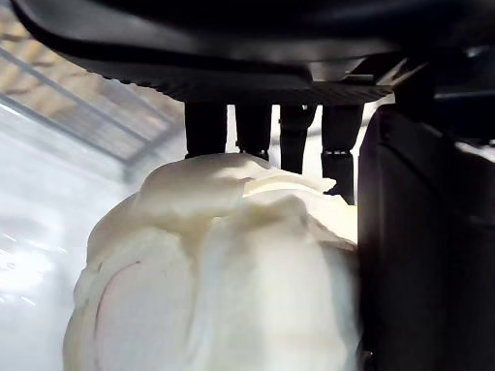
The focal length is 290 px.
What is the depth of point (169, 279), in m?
0.07
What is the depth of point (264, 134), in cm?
14.6
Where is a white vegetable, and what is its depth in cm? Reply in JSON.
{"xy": [213, 273], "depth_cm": 6.3}
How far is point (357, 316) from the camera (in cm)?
6.5
